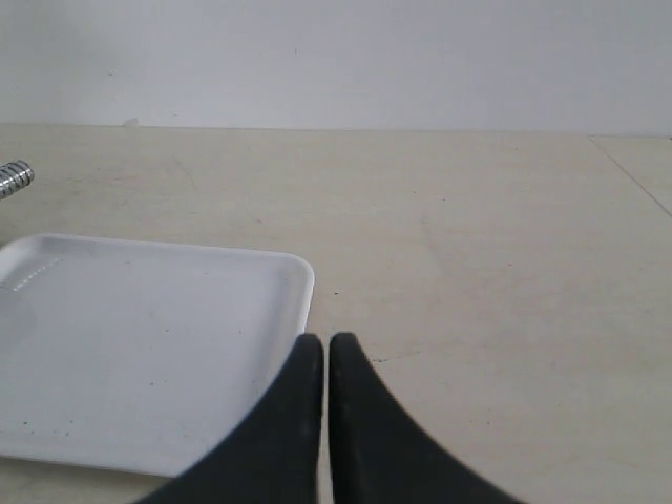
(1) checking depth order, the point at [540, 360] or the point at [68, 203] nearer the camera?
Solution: point at [540, 360]
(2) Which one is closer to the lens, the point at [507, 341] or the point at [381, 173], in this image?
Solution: point at [507, 341]
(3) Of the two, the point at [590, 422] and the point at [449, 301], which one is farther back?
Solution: point at [449, 301]
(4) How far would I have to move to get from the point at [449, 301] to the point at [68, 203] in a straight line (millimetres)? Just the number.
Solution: 370
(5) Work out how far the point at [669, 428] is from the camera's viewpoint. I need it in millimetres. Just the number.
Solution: 303
